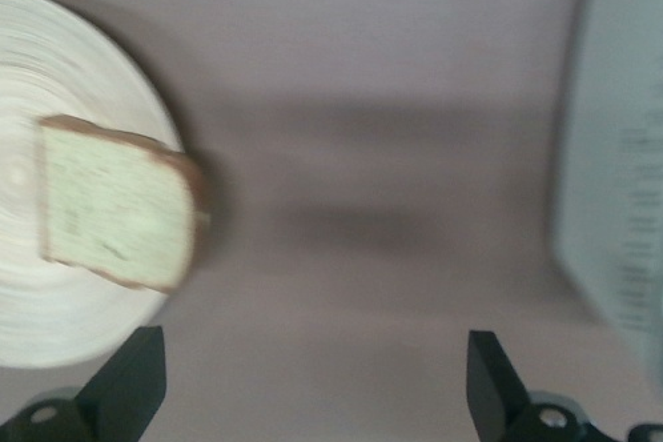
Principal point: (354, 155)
from the fingertips to the bread, what's the x, y, z offset in cm? axes are x right, y down, z forward.
=> (-15.7, -3.0, 20.6)
